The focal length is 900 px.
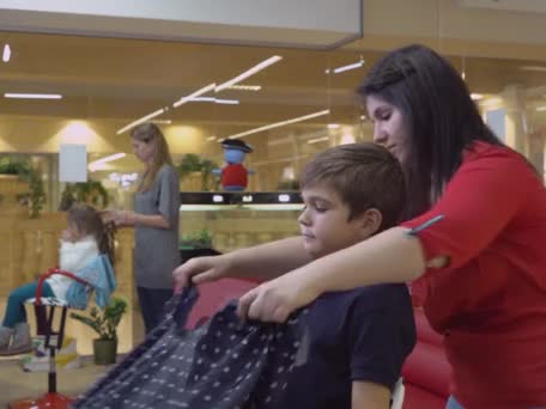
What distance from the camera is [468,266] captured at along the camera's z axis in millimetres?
1375

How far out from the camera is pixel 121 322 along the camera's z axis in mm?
7524

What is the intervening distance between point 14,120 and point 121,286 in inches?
63.6

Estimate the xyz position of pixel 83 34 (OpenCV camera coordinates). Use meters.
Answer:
(-1.51, -1.36, 7.23)

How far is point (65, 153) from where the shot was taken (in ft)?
24.5

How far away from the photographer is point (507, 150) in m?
1.37

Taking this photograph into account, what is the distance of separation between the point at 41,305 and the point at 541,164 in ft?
10.4

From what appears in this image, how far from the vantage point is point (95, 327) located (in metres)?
7.08

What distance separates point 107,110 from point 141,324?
179cm

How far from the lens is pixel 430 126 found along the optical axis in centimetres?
140

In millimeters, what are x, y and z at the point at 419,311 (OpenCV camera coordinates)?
(604, 442, 3706)

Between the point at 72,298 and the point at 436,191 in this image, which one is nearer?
the point at 436,191

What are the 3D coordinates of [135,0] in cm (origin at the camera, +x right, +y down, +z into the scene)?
(-99, -147, 652)

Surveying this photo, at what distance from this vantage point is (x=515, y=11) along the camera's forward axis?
6.41 meters

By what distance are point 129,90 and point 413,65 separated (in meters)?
6.35

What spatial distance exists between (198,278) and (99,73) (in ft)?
20.2

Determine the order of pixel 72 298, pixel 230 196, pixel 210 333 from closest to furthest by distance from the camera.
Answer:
pixel 210 333, pixel 72 298, pixel 230 196

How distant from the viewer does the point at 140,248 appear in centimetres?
555

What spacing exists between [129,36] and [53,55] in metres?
0.63

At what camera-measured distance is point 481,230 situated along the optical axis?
119cm

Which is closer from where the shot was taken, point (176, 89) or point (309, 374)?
point (309, 374)

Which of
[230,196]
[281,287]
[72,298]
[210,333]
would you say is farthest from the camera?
[230,196]

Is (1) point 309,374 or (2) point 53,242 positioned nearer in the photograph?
(1) point 309,374
